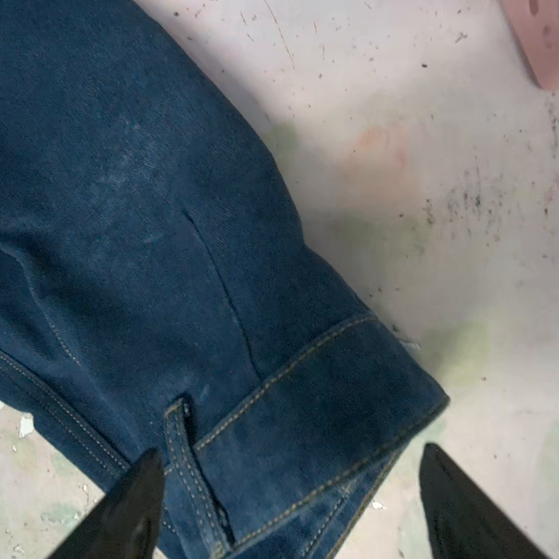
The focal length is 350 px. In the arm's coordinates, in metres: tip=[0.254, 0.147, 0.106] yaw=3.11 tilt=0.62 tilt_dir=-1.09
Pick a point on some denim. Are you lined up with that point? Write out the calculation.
Denim: pixel (109, 274)
Going straight down, the gripper lands at: (310, 424)
Offset right in the image ≈ -0.125 m
Offset up in the image ≈ 0.054 m
Image right, in the arm's axes = (cos(yaw), sin(yaw)) = (cos(3.11), sin(3.11)) = (-1.000, 0.032)
Image up, in the arm's axes = (-sin(yaw), cos(yaw)) = (-0.032, -1.000)
Move = offset right × image right + offset up × image up = -0.125 × (-1.000, 0.032) + 0.054 × (-0.032, -1.000) = (0.123, -0.058) m
New position = tip + move = (0.254, 0.147) + (0.123, -0.058) = (0.377, 0.089) m
Length of the move = √(0.123² + (-0.058)²) = 0.136 m
Lined up (within 0.02 m)? 0.136 ≥ 0.02, so no
